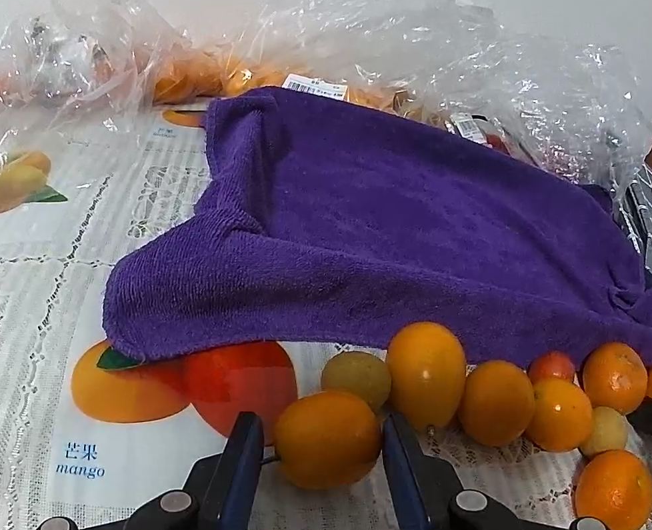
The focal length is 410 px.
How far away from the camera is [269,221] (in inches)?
8.29

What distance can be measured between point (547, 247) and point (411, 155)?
0.429ft

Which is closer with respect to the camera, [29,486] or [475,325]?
[29,486]

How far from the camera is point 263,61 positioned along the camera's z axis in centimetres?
36.3

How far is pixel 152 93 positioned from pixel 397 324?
0.921 ft

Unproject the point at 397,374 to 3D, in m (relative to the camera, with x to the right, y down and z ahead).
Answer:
(0.026, 0.040, 0.146)

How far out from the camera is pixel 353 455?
0.322ft

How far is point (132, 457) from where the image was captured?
109 mm

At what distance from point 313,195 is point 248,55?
0.215m

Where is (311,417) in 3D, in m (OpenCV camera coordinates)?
(-0.004, 0.040, 0.102)

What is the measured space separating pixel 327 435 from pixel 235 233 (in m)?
0.079

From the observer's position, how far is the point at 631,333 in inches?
7.37

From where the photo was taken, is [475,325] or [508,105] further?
[508,105]

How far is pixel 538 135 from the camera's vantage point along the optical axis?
395 millimetres

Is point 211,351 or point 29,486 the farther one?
point 211,351

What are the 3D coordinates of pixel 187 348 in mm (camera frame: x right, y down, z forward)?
(-51, 29, 141)

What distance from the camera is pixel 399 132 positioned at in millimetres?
324

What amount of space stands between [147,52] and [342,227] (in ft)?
0.686

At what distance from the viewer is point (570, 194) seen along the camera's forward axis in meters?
0.348

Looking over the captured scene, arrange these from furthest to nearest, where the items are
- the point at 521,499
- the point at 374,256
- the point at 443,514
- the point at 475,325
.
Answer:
the point at 374,256, the point at 475,325, the point at 521,499, the point at 443,514

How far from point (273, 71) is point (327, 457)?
35.5 centimetres

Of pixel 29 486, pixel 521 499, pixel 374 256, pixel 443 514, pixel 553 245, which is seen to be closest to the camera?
pixel 443 514

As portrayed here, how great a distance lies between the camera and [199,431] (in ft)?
0.404
